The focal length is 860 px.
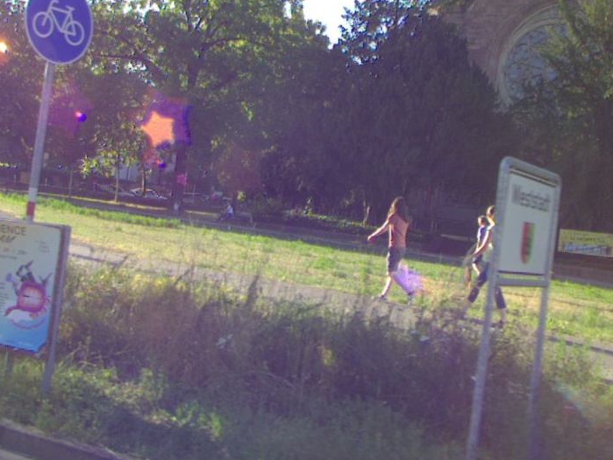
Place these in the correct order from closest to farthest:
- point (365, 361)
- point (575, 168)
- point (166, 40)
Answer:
1. point (365, 361)
2. point (575, 168)
3. point (166, 40)

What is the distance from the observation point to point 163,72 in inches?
2215

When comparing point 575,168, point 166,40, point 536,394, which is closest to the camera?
point 536,394

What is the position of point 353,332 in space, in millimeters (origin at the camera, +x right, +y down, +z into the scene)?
(361, 787, 6932)

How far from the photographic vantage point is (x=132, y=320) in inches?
352

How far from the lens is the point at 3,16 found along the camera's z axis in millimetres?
54092

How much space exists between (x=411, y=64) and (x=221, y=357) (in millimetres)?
38171

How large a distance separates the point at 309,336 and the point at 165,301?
1.42 meters

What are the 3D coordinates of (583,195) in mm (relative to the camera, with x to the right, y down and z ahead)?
(12670, -1518, 40613)

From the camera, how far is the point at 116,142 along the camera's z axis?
161ft

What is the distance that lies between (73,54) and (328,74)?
133 ft

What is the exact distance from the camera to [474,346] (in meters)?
6.86

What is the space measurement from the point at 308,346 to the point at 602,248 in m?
35.1

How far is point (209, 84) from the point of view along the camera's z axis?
52263 mm

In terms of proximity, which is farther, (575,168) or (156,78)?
(156,78)

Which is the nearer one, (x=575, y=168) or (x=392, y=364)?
(x=392, y=364)

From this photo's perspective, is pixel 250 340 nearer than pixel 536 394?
No

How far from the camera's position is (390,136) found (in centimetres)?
4154

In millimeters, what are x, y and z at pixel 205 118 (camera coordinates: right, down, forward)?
(-5596, -5879, 46937)

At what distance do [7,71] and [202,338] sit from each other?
2084 inches

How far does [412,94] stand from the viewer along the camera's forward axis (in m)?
42.3

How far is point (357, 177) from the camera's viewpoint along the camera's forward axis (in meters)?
45.2

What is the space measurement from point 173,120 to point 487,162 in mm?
16864
